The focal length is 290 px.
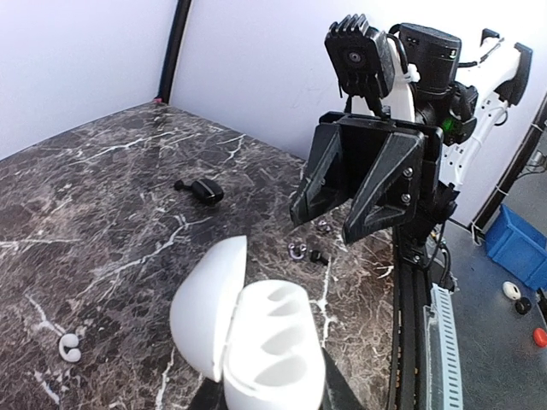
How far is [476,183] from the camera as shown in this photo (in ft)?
2.163

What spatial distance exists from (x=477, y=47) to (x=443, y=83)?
0.525m

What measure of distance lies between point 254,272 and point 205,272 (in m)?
0.307

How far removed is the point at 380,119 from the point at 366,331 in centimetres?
27.4

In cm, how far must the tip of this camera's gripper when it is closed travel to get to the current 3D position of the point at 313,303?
28.7

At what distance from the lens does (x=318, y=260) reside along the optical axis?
43.3 centimetres

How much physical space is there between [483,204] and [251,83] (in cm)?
73.6

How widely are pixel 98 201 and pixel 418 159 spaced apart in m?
0.413

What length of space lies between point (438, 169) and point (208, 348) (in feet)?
0.667

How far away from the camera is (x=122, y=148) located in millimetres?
525

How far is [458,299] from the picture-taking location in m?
0.444

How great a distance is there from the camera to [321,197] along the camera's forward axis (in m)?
0.208

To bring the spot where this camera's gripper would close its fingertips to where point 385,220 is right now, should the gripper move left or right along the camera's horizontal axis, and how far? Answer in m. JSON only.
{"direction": "right", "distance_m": 0.076}

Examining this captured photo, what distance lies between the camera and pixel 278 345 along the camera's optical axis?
0.069 metres

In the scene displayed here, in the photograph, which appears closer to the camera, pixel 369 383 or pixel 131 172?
pixel 369 383

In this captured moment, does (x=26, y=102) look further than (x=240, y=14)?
No

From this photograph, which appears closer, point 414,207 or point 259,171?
point 414,207

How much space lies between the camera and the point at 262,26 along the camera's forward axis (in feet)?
2.189

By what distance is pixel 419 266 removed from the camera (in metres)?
0.488

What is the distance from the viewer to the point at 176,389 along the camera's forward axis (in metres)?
0.073

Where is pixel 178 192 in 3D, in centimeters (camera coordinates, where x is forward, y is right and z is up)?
(46.8, -14.5, 2.2)

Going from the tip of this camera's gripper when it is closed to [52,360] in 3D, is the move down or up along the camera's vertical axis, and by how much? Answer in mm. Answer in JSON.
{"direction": "down", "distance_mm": 92}

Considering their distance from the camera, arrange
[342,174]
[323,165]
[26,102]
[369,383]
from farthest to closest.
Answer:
[26,102] → [342,174] → [323,165] → [369,383]

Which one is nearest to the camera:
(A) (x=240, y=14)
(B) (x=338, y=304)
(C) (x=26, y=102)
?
(B) (x=338, y=304)

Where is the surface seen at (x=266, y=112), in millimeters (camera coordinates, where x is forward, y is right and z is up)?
(778, 0, 258)

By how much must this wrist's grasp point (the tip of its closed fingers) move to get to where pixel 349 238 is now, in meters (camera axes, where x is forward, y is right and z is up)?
(0.068, 0.045, 0.036)

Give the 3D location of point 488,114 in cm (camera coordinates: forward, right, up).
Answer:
(38.5, 38.0, 15.8)
